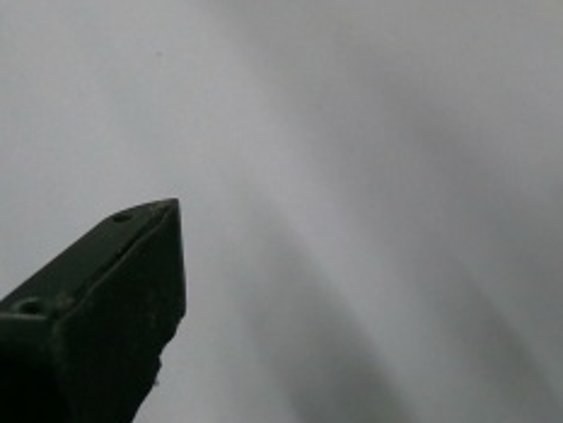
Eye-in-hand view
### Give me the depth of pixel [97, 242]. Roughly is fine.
roughly 8cm

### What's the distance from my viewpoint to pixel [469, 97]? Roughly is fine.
roughly 16cm

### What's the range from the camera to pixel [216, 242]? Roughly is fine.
roughly 15cm

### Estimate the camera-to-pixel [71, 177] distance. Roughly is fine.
roughly 17cm

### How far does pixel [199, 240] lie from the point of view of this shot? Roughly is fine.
roughly 15cm

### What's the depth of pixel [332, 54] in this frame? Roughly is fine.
roughly 17cm

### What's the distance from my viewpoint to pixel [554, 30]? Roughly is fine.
roughly 16cm

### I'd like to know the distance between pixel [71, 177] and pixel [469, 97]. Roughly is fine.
roughly 12cm

